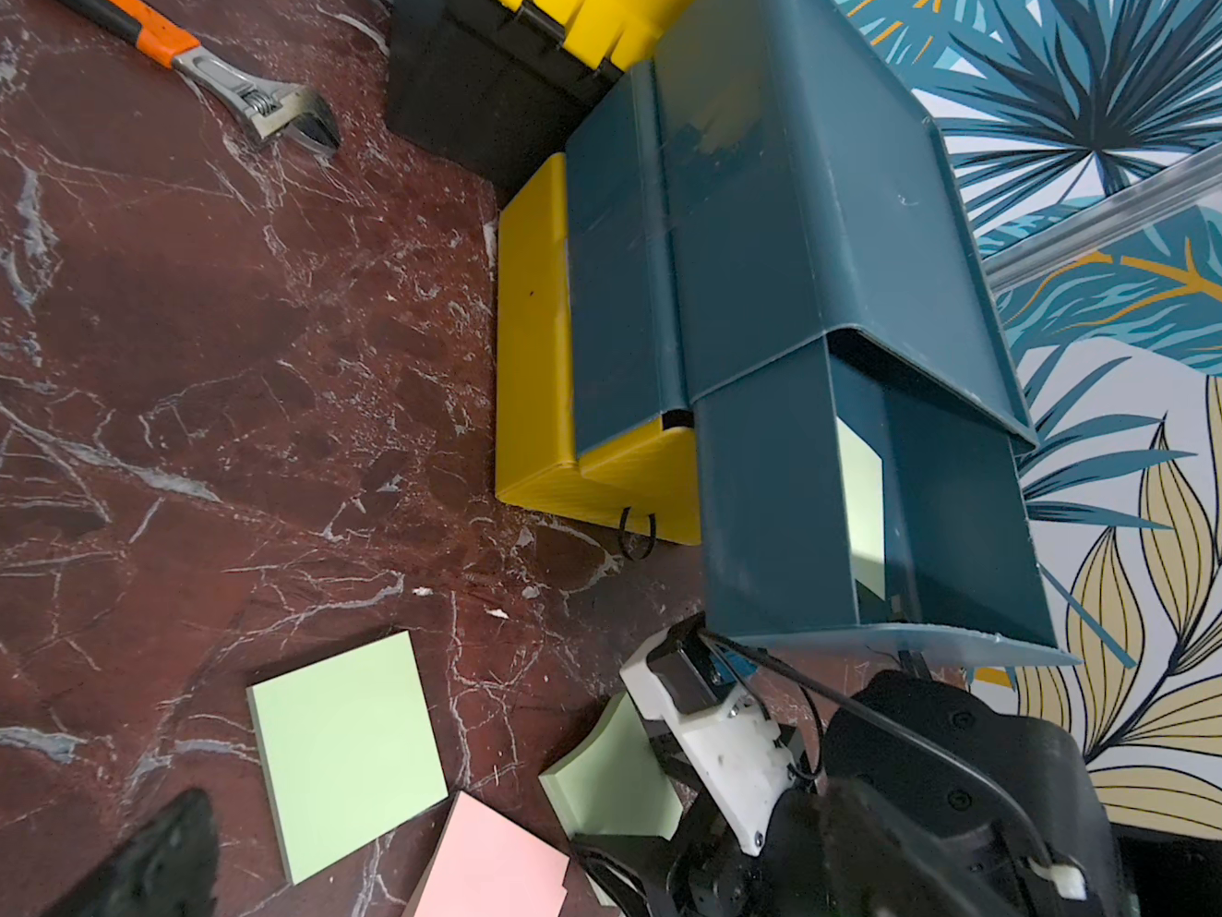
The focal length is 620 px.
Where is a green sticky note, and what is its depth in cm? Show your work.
Location: (348, 747)
Edge pixels: (265, 778), (433, 736)
Size in the image = √((433 - 265)² + (778 - 736)²) = 173 px
Real size ≈ 7.8 cm
Depth = focal length · real size / size in the image = 620 · 7.8 / 173 = 28.0 cm
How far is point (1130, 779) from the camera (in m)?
0.622
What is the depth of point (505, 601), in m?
0.369
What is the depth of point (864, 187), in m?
0.272
